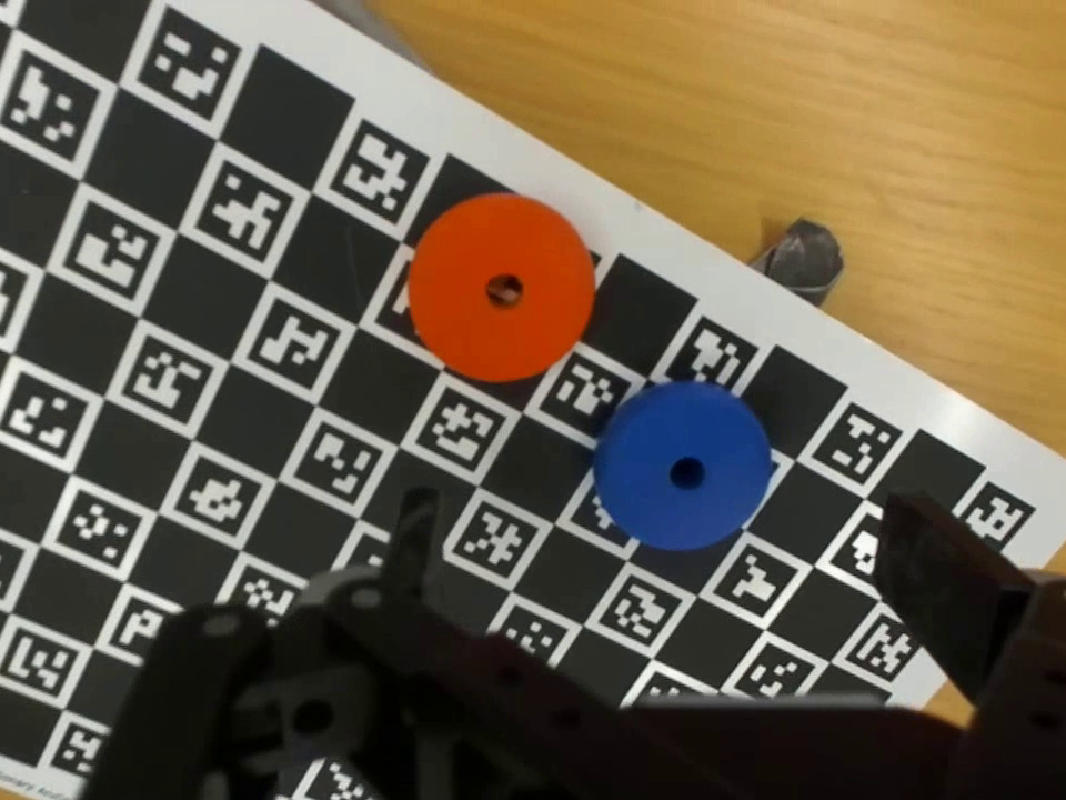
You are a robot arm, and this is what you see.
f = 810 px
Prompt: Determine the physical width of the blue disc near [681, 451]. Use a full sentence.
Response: Side to side, the width of the blue disc near [681, 451] is about 37 mm.

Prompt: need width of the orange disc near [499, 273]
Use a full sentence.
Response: The orange disc near [499, 273] is roughly 37 mm across.

